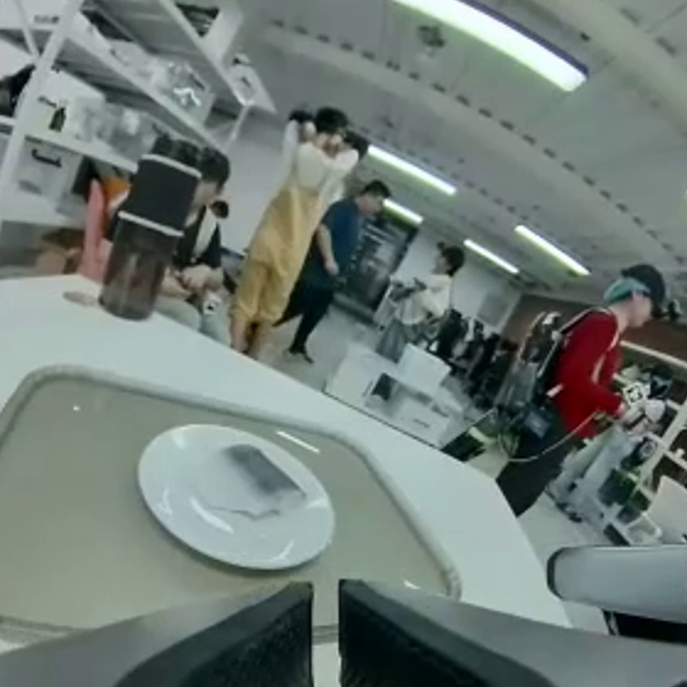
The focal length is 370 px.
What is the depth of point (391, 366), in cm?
279.9
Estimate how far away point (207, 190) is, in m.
1.401
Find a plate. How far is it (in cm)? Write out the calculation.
Location: (239, 509)
Edge pixels: (138, 465), (331, 529)
Span in pixels = √((331 − 138)² + (529 − 465)²) = 203 px
Real span ≈ 15.3 cm
Depth = focal length × real span / span in pixels = 370 × 15.3 / 203 = 27.9 cm
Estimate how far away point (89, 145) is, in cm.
144.8
